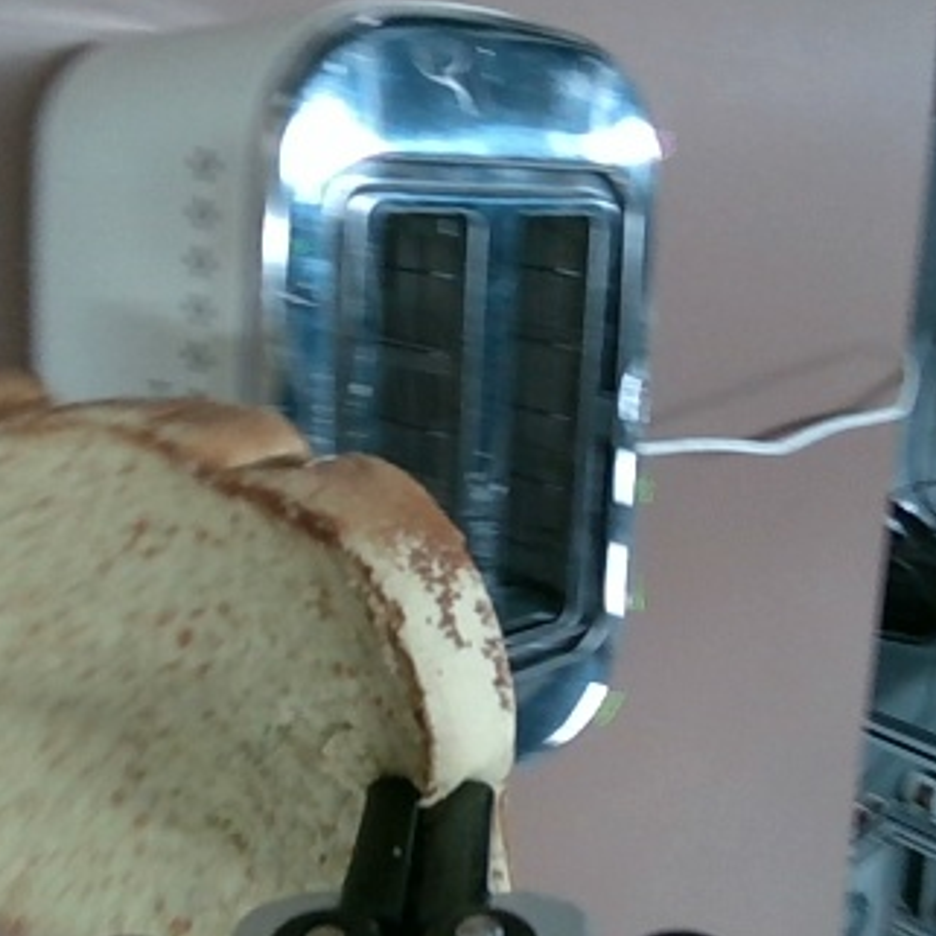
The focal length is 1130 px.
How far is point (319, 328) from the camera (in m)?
0.29
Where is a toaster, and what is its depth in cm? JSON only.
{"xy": [363, 220], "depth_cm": 29.7}
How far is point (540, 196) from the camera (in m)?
0.34
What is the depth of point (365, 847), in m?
0.14
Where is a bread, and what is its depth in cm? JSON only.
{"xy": [182, 628], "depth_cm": 16.8}
